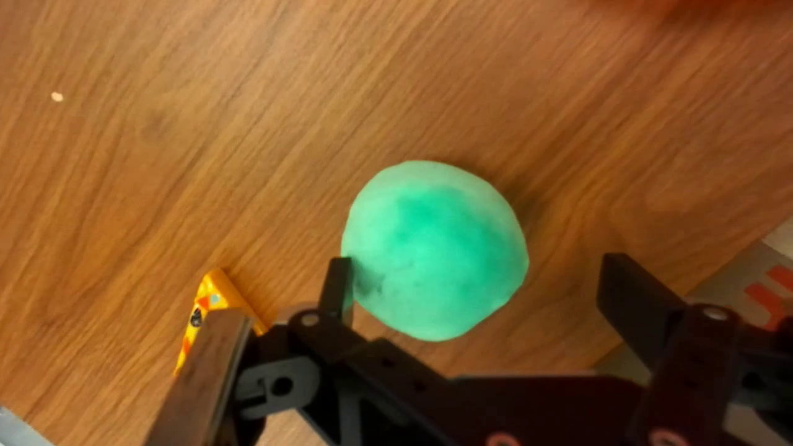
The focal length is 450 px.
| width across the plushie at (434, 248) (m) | 0.068 |
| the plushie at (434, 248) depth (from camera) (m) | 0.154 |
